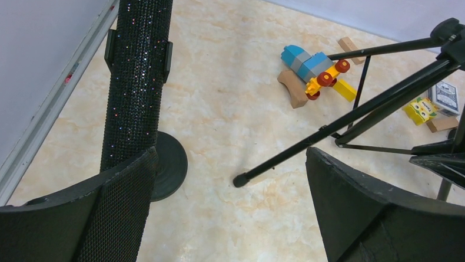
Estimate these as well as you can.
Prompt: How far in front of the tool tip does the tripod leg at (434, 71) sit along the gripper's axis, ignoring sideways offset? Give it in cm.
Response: 13.3 centimeters

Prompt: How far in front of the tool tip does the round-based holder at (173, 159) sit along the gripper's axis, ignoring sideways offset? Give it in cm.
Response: 12.6 centimeters

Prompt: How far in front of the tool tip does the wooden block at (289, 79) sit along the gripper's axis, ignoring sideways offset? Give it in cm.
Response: 30.6 centimeters

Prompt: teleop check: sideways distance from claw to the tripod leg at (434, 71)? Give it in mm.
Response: right: 217 millimeters

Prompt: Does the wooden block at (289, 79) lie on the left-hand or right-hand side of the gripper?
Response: right

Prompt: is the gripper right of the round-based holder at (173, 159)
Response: yes

